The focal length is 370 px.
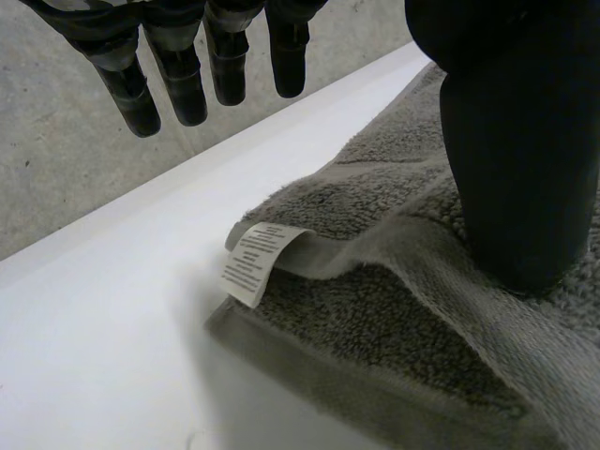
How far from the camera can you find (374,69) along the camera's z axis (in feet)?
2.230

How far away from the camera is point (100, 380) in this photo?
20.9 cm

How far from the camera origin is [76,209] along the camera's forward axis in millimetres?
552

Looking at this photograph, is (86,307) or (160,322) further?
(86,307)

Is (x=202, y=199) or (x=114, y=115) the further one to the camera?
(x=114, y=115)

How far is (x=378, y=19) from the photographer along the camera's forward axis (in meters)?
0.733

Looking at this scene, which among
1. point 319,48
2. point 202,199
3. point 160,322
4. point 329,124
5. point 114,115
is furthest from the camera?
point 319,48

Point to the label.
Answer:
(256, 261)

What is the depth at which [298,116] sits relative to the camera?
0.579 m

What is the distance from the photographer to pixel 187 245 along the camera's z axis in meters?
0.325

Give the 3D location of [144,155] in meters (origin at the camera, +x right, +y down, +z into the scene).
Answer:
(-0.247, -0.116, 0.581)

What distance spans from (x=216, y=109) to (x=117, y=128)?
0.157 m

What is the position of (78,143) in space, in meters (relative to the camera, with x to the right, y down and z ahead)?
(-0.324, -0.123, 0.532)

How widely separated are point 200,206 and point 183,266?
0.373ft

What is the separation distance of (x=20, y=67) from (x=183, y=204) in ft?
0.999

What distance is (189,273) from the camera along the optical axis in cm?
28.1

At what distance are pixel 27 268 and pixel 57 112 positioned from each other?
8.78 inches

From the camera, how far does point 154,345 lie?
0.218 metres
